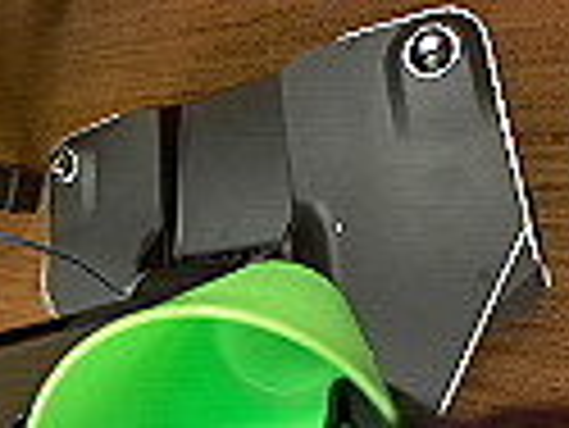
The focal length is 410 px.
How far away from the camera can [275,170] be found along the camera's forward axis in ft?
1.687

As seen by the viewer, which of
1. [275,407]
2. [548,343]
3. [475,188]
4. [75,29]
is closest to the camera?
[275,407]

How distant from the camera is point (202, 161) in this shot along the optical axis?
57.5 cm

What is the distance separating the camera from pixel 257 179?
0.529 meters

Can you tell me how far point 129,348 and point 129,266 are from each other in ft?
1.571

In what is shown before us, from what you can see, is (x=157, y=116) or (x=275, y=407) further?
(x=157, y=116)

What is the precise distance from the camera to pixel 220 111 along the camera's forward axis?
0.575 m

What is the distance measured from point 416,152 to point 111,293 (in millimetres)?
452

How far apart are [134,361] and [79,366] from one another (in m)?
0.022

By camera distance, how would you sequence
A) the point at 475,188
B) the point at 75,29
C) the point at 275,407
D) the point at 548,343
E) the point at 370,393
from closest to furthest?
the point at 370,393, the point at 275,407, the point at 475,188, the point at 548,343, the point at 75,29

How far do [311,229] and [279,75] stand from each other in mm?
209

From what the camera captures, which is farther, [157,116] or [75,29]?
[75,29]

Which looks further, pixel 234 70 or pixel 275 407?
pixel 234 70

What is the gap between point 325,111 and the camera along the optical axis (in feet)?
1.498

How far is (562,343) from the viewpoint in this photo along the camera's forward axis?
1.813ft

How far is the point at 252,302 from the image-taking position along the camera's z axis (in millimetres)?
119

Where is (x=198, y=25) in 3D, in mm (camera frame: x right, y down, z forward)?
(-150, -331, 724)

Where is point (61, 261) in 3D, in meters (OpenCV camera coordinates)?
(-0.340, 0.073, 0.642)

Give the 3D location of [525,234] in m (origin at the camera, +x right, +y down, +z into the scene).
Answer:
(0.222, 0.019, 0.369)

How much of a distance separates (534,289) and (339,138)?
0.808 ft

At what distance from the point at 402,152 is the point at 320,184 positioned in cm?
9.3

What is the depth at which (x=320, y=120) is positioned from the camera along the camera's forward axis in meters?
0.459

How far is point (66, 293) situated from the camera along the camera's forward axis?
641mm
